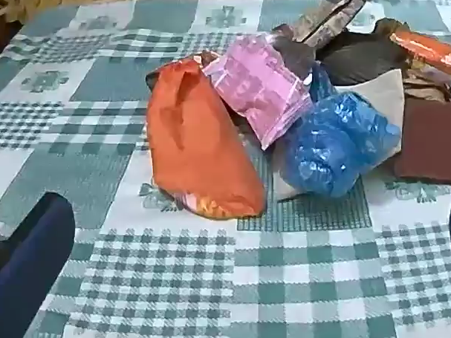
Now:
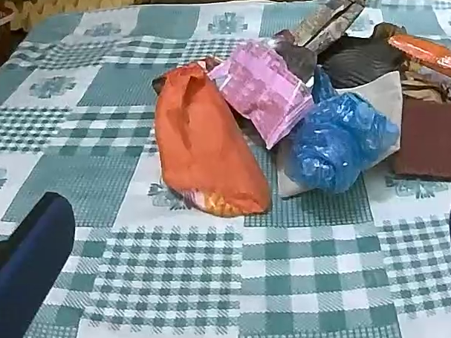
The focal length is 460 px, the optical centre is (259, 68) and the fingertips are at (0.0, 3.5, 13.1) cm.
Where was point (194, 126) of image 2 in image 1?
[187, 124]
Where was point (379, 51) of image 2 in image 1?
[380, 48]
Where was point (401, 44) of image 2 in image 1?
[403, 41]
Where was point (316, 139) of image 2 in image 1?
[313, 140]
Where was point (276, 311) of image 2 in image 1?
[269, 321]
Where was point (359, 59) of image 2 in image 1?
[360, 56]
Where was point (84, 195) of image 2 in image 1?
[73, 194]
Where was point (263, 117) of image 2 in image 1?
[259, 116]
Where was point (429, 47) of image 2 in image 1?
[431, 44]
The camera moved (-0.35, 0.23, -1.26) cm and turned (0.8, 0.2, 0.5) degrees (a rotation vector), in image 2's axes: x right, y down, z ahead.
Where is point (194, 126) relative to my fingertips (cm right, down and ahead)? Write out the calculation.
Same point in image 1: (187, 124)
Lens distortion: small
Without the rotation = (187, 124) rotated by (-0.8, -0.2, -0.5) degrees = (186, 131)
Parallax in x = 186 - 194 = -8 px, too small to triangulate
Estimated depth ~ 33.4 cm
Right of the camera = (x - centre x) * depth / focal length = (194 - 259) * 33.4 / 460 = -4.7 cm
Down from the camera = (y - centre y) * depth / focal length = (126 - 68) * 33.4 / 460 = 4.2 cm
Offset = (right, down, depth) - fingertips = (-4.7, 4.2, 33.4) - (0.0, 3.5, 13.1) = (-4.7, 0.7, 20.3) cm
Is that point where the fingertips would close? no
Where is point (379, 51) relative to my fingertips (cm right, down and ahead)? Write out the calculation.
Same point in image 1: (380, 48)
Lens distortion: small
Without the rotation = (380, 48) rotated by (-0.8, -0.2, -0.5) degrees = (378, 53)
Parallax in y = 53 - 51 = 2 px, too small to triangulate
Estimated depth ~ 36.9 cm
Right of the camera ~ 9.9 cm
Down from the camera ~ -1.4 cm
Offset = (right, down, depth) - fingertips = (9.9, -1.4, 36.9) - (0.0, 3.5, 13.1) = (9.9, -4.9, 23.8) cm
Is that point where the fingertips would close? no
